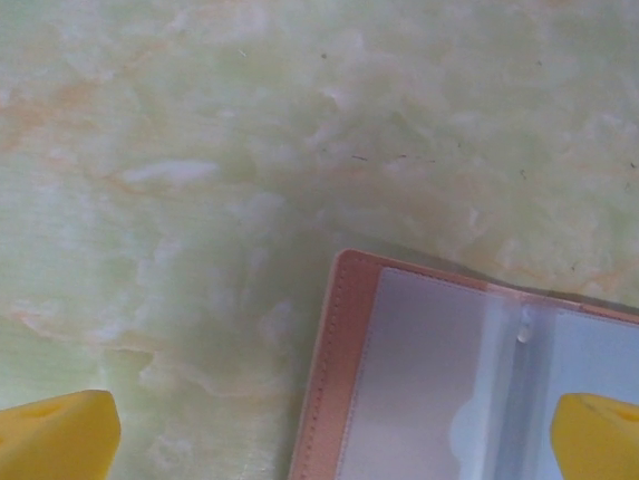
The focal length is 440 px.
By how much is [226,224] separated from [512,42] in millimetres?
137

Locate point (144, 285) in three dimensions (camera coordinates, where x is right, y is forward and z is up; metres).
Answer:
(-0.058, 0.145, -0.015)

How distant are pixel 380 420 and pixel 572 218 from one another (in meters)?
0.111

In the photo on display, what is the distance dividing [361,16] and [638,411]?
0.154m

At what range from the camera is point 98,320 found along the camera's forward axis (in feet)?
0.466

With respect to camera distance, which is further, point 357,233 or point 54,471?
point 357,233

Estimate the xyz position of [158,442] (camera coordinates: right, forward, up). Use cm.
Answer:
(-5.2, 14.1, -6.6)

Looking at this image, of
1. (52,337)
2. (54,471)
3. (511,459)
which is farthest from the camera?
(511,459)

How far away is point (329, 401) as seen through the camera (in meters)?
0.152

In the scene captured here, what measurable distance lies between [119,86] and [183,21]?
0.032m

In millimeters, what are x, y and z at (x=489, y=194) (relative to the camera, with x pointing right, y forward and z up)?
(66, 170, 18)

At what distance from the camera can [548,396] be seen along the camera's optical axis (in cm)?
16.4

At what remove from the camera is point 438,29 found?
0.173m

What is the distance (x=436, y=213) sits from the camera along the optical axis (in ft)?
0.543

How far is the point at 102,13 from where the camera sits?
0.152 metres

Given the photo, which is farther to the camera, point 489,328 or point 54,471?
point 489,328

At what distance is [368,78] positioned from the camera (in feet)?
0.545

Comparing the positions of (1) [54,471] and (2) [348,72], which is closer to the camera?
(1) [54,471]

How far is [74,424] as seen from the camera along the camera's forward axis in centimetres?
7.8

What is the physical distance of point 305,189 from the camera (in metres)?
0.158

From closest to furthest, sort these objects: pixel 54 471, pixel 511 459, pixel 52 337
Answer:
pixel 54 471 → pixel 52 337 → pixel 511 459

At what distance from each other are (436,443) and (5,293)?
0.505 ft

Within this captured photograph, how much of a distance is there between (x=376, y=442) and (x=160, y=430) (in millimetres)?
74
